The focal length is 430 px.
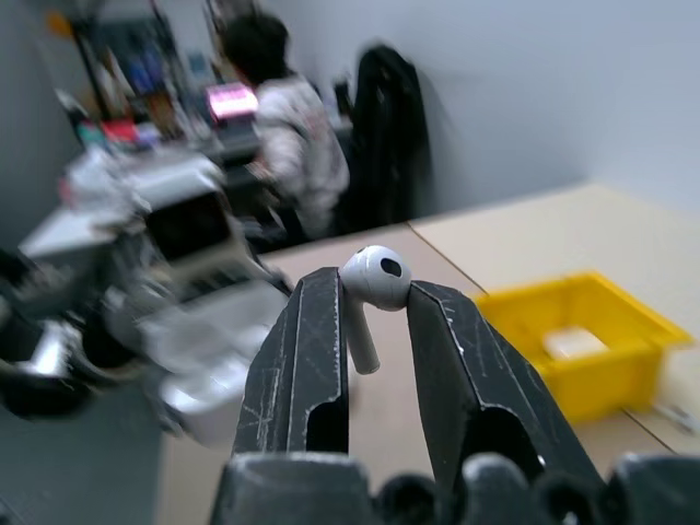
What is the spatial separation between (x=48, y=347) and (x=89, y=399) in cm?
5.6

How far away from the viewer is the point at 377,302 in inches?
3.78

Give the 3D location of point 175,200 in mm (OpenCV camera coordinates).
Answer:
(-79, -28, 201)

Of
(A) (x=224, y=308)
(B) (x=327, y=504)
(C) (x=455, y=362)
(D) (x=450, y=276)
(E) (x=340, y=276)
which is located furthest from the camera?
(D) (x=450, y=276)

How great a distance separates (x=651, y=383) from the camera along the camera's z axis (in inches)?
12.99

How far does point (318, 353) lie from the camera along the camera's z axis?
6.5cm

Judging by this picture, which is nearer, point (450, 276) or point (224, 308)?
point (224, 308)

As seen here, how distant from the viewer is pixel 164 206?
20.0cm

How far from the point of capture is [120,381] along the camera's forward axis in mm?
346

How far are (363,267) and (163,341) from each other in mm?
137

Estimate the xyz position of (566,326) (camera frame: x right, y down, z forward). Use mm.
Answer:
(219, 65, 422)

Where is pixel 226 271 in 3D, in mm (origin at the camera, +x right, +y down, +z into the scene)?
(-62, 6, 228)

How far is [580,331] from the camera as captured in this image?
411 millimetres

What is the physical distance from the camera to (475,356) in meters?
0.066

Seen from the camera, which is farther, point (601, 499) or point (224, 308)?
point (224, 308)

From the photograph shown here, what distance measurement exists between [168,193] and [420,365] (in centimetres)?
15.9

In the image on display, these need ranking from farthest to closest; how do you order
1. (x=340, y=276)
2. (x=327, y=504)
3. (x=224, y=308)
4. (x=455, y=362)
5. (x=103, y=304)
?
(x=103, y=304) > (x=224, y=308) > (x=340, y=276) > (x=455, y=362) > (x=327, y=504)

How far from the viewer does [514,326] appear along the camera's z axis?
1.348 feet

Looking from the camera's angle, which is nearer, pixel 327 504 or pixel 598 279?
pixel 327 504

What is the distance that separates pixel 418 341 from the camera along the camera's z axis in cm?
8.9

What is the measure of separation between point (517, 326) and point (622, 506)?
15.47 inches

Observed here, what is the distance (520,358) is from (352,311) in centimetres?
4.3
